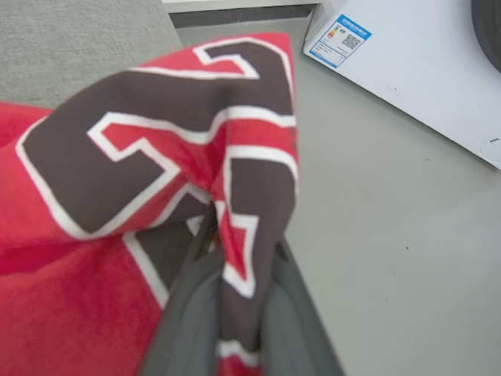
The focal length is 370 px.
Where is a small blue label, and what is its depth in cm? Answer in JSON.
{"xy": [344, 37], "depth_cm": 67.6}
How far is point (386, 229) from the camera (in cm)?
69.9
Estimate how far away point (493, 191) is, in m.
0.843
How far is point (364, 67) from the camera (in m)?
0.723
